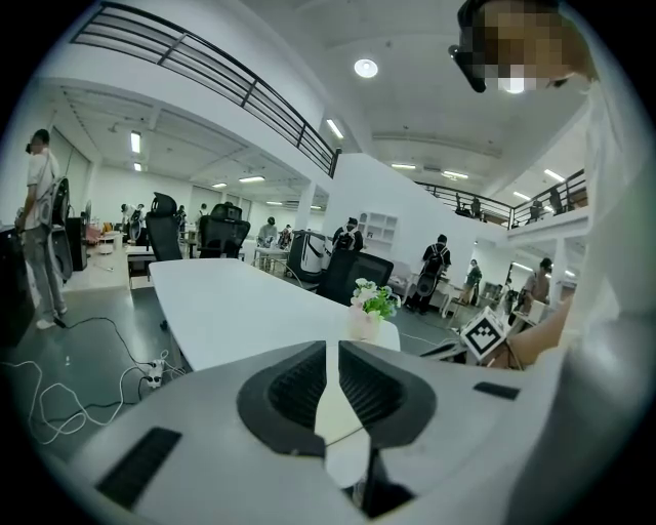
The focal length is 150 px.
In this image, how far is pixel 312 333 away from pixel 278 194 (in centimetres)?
543.1

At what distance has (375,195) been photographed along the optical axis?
3.61m

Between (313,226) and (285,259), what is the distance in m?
3.36

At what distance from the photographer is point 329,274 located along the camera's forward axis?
1.20 m

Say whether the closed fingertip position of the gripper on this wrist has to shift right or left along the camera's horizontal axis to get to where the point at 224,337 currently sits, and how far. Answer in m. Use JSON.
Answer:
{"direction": "left", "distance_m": 0.283}

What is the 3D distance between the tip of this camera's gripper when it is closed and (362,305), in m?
0.37

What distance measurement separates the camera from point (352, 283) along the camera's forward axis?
111.6 centimetres

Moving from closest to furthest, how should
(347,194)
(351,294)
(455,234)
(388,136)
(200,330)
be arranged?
(200,330), (351,294), (455,234), (347,194), (388,136)

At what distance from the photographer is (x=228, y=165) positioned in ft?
11.11

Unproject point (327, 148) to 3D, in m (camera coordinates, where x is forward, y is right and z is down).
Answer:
(3.759, -0.074, -3.221)

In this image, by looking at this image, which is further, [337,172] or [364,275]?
[337,172]

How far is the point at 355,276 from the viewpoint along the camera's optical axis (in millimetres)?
1127

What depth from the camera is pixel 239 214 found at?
140.3 centimetres

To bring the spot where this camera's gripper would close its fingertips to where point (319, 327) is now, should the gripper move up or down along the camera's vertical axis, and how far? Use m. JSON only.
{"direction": "down", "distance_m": 0.171}

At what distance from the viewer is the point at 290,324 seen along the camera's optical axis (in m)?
0.48

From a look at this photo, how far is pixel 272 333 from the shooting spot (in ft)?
1.36

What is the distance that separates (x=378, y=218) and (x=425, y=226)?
1.12m

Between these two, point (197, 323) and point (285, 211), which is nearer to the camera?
point (197, 323)

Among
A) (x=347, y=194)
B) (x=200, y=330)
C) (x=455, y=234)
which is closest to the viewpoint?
(x=200, y=330)

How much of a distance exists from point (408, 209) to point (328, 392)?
3.86 m

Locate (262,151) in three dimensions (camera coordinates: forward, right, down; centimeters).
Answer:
(228.6, -120.3, -199.8)

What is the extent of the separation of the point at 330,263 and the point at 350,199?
3243 mm

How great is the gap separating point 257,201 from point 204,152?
101.54 inches

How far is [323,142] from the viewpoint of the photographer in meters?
3.52

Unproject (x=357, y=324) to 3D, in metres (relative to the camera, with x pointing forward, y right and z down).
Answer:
(0.465, 0.086, 0.197)

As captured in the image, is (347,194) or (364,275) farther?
(347,194)

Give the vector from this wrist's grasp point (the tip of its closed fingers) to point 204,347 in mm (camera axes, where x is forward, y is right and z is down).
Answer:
(169, -305, 147)
